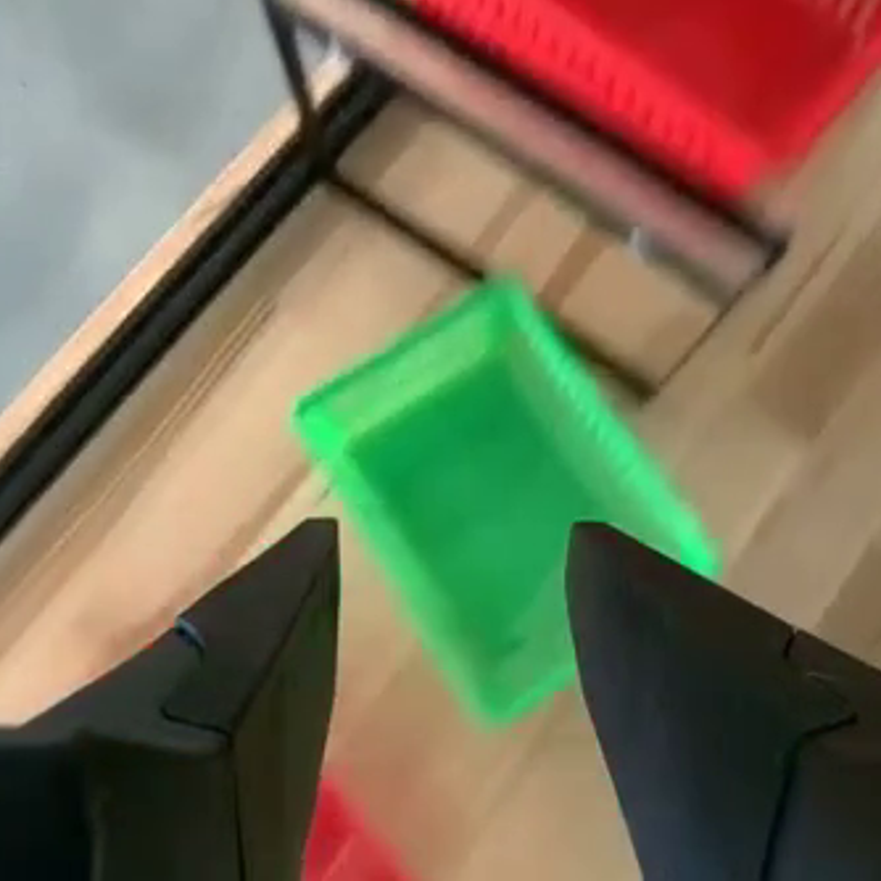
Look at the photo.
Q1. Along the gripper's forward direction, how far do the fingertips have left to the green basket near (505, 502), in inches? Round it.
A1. 10

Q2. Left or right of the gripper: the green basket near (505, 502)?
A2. right

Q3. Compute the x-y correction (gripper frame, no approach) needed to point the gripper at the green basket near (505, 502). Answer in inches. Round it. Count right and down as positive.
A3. (2, 5)

